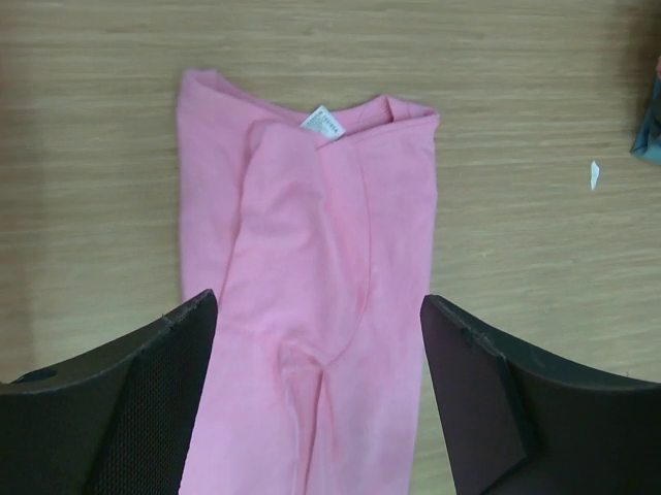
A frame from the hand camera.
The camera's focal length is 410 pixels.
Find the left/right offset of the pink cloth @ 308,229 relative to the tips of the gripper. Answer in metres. Left: 0.016 m.
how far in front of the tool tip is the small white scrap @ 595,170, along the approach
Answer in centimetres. About 24.6 cm.
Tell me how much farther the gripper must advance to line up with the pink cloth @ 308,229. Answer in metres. About 0.161 m.
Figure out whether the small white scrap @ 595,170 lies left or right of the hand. Right.
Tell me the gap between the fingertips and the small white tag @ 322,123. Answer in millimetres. About 241 mm.
